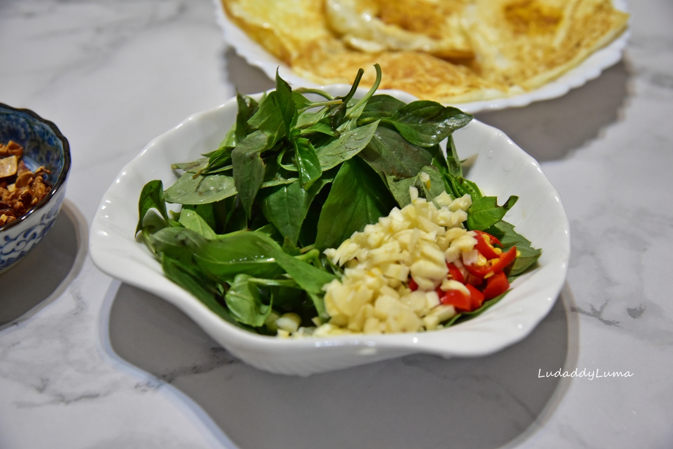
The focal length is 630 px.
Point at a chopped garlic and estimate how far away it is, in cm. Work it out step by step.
Pixel: (393, 267)
Endpoints: (293, 336), (470, 200)
Apparent size = sqrt((470 - 293)^2 + (336 - 200)^2) = 223 px
Actual size: about 9.2 cm
Distance from the camera = focal length * actual size / apparent size = 630 * 9.2 / 223 = 26.0 cm
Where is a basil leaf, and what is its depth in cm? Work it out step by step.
Pixel: (352, 203)
Endpoints: (319, 249), (374, 172)
Apparent size = sqrt((374 - 319)^2 + (249 - 172)^2) = 95 px
Actual size: about 4.3 cm
Distance from the camera = focal length * actual size / apparent size = 630 * 4.3 / 95 = 28.5 cm
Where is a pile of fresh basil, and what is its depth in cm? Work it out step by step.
Pixel: (304, 196)
Endpoints: (153, 249), (469, 118)
Apparent size = sqrt((469 - 153)^2 + (249 - 118)^2) = 342 px
Actual size: about 15.6 cm
Distance from the camera = focal length * actual size / apparent size = 630 * 15.6 / 342 = 28.7 cm
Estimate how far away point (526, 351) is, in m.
0.29
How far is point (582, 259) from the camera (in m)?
0.34
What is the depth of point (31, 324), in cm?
30.1
